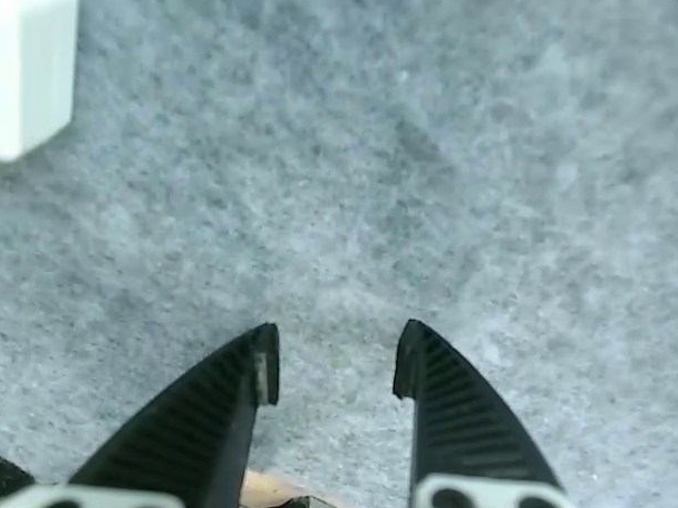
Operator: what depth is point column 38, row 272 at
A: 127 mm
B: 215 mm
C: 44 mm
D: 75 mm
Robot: A
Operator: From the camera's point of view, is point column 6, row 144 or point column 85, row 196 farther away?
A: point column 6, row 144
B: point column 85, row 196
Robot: B
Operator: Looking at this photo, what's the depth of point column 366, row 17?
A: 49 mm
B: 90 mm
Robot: B
